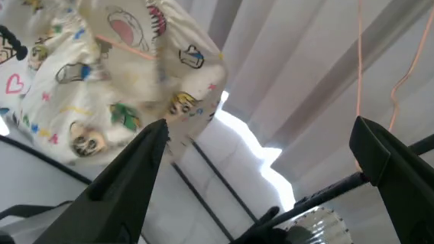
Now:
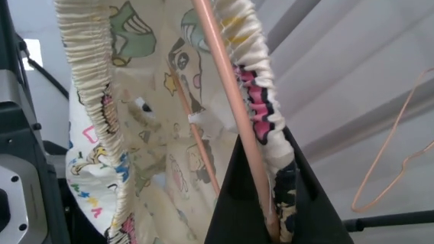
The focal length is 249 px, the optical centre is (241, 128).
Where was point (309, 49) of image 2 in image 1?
[260, 17]
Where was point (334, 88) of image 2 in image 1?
[297, 47]
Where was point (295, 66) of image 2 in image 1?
[252, 39]
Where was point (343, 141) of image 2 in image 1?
[324, 98]
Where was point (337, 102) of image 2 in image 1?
[305, 60]
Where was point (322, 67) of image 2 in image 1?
[279, 30]
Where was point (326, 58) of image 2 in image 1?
[280, 20]
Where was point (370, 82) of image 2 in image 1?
[330, 29]
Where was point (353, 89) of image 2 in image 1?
[316, 41]
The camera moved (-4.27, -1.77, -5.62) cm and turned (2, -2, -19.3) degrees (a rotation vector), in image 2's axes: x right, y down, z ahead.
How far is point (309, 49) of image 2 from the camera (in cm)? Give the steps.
In image 1: (260, 17)
Lens distortion: small
Corrected for the turn = (260, 17) rotated by (-2, 2, 19.3) degrees = (302, 40)
Shift in y = 40 − 49 = -9 px, too small to triangulate
Depth by eye ≈ 107.5 cm
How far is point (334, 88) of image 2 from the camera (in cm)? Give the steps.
In image 1: (297, 47)
Lens distortion: small
Corrected for the turn = (297, 47) rotated by (-2, 2, 19.3) degrees = (328, 80)
Shift in y = 80 − 88 = -8 px, too small to triangulate
Depth by eye ≈ 98.2 cm
